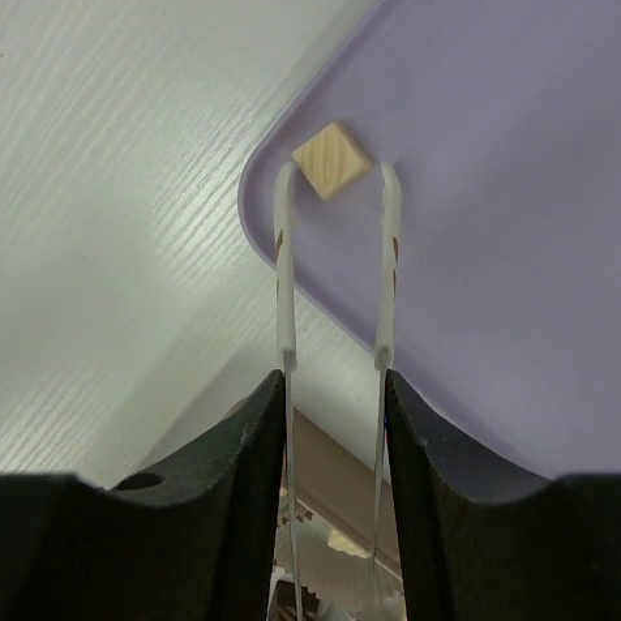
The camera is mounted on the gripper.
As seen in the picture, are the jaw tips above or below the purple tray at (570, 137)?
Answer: below
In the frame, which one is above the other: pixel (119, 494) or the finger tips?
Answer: the finger tips
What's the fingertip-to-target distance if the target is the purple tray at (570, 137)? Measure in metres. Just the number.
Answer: 0.156
